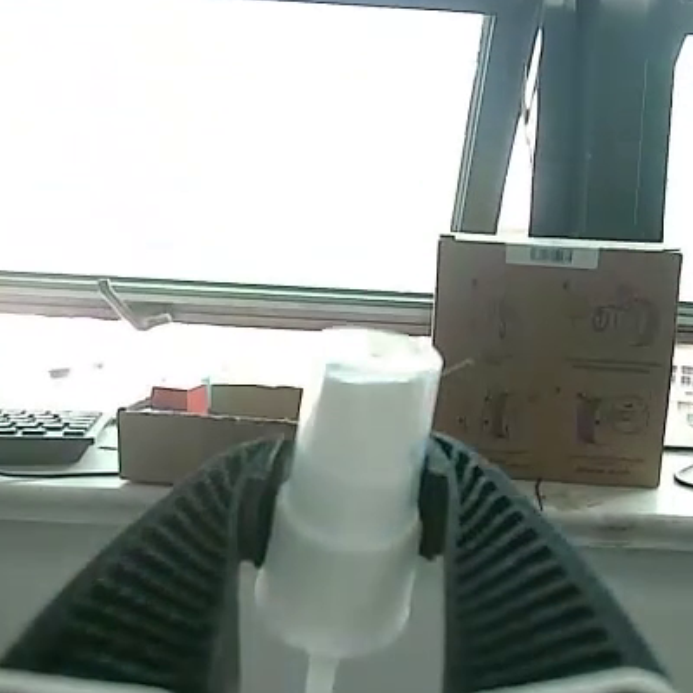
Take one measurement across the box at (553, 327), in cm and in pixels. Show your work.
Physical size ≈ 18.3 cm
Opposite edges: (543, 478), (560, 240)
Size in the image = √((560 − 543)² + (478 − 240)²) = 239 px
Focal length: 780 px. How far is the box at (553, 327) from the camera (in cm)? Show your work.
Depth = focal length × physical size ÷ size in the image = 780 × 18.3 ÷ 239 = 59.7 cm
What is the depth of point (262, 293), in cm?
99.3
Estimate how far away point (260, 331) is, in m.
1.02
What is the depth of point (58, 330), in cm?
101.0
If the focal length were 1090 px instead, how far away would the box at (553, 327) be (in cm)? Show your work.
Depth = focal length × physical size ÷ size in the image = 1090 × 18.3 ÷ 239 = 83.5 cm
